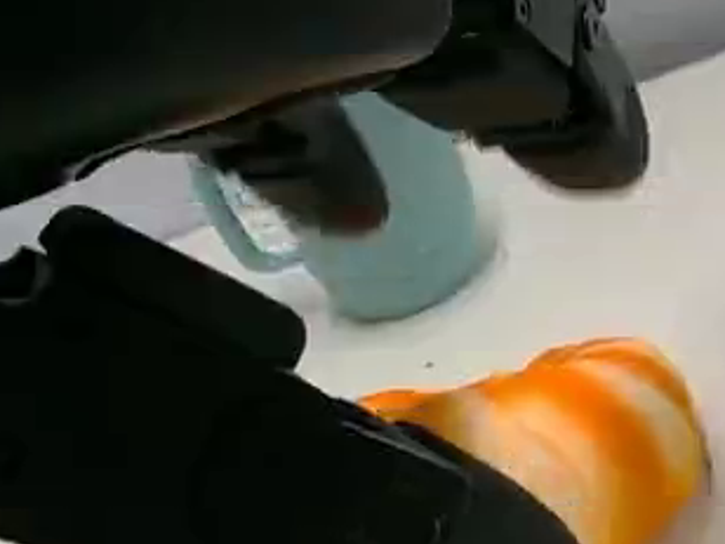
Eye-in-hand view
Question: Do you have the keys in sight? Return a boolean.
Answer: false

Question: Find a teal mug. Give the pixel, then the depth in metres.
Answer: (408,246), 0.344 meters

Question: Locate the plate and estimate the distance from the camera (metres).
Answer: The camera can't see the plate from here.

